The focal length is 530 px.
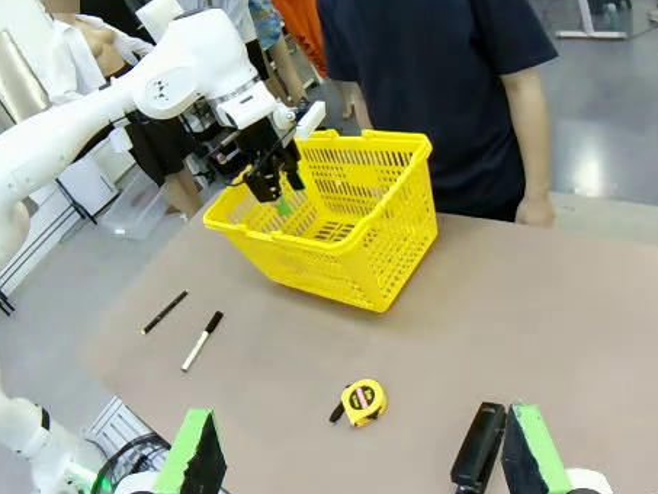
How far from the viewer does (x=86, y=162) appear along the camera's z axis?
3.794 metres

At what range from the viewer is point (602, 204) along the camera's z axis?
6.654 ft

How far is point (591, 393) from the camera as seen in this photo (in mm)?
576

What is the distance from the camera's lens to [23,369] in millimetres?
2947

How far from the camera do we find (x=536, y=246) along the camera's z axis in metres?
0.786

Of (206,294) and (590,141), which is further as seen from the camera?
(590,141)

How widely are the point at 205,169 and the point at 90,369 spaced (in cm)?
255.5

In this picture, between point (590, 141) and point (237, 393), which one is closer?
point (237, 393)

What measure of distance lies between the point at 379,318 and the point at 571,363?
1.020 ft

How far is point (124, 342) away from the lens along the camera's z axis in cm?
108.5

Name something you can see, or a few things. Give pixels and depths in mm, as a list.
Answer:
- stapler (480, 448): 557 mm

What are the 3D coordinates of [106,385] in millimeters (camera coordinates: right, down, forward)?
(-462, 284, 998)

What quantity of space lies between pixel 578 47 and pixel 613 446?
3236 mm

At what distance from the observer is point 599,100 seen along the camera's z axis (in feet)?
8.282

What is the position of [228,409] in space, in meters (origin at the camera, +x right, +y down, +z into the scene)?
(-0.165, 0.263, 0.821)

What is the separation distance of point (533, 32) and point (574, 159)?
1.700m

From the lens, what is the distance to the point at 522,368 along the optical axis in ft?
2.129
